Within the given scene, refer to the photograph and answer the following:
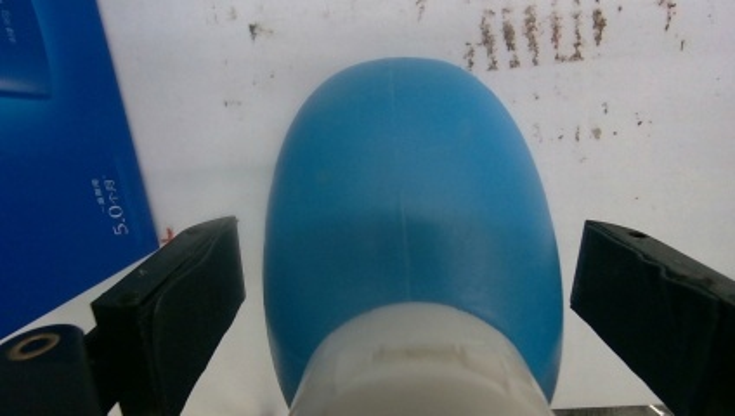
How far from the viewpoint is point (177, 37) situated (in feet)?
0.676

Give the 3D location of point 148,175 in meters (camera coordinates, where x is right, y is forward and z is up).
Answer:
(-0.134, 0.228, 0.020)

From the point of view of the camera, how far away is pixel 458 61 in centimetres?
20.1

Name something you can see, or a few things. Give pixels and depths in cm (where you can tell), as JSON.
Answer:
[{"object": "white cap", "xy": [420, 364]}, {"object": "blue bottle", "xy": [408, 200], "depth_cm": 7.6}]

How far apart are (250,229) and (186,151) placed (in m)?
0.059

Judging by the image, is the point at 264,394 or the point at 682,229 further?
the point at 264,394

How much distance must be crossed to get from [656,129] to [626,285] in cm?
17.3

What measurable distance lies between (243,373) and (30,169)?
177 mm

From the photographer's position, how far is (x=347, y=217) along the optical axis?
7.7 cm

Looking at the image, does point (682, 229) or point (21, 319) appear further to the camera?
point (682, 229)

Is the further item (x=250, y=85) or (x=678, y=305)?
(x=250, y=85)

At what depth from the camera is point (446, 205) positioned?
76 millimetres

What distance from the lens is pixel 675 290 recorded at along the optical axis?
0.068 m

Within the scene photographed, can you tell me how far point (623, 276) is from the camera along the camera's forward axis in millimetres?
80

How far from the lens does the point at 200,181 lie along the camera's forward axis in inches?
8.94

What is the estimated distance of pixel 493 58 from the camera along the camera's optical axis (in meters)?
0.200

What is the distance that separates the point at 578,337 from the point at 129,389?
0.837ft

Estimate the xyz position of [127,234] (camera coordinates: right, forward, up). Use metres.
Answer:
(-0.136, 0.211, -0.015)
